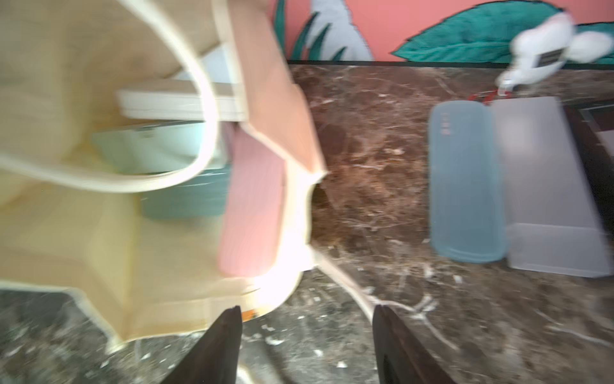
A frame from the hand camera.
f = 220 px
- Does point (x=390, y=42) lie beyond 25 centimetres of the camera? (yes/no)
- yes
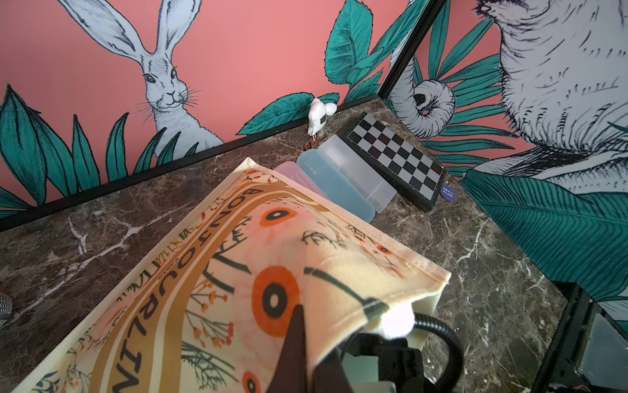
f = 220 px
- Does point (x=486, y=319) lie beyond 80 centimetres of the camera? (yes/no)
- no
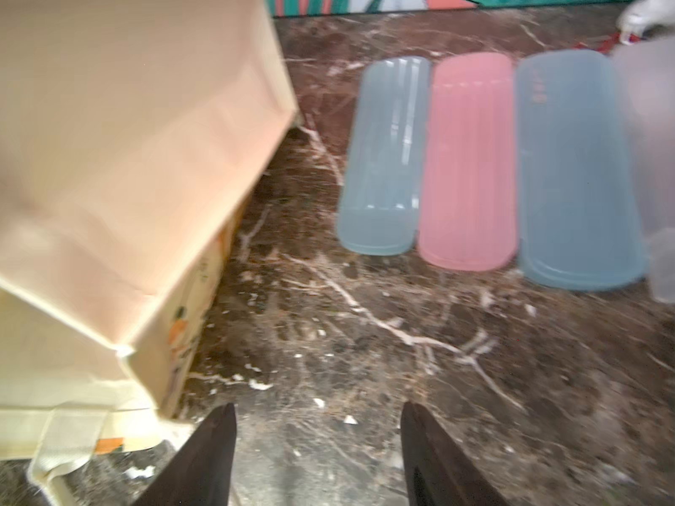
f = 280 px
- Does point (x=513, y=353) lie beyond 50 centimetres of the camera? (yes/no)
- no
